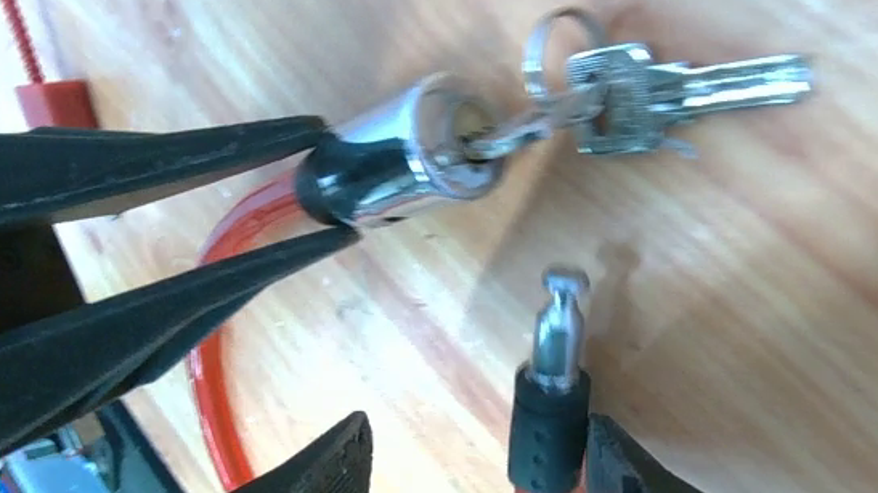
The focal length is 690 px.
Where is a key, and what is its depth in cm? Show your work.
Pixel: (658, 95)
Endpoints: (605, 99), (808, 91)
Size in pixels = sqrt((808 - 605)**2 + (99 - 91)**2) = 203 px
Actual size ~ 3.4 cm
Distance = focal length * actual size / size in pixels = 690 * 3.4 / 203 = 11.6 cm
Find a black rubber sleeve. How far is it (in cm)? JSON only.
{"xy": [551, 416], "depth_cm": 14.1}
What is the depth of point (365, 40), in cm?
16.2
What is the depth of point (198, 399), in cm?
29.1
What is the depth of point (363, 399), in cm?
22.3
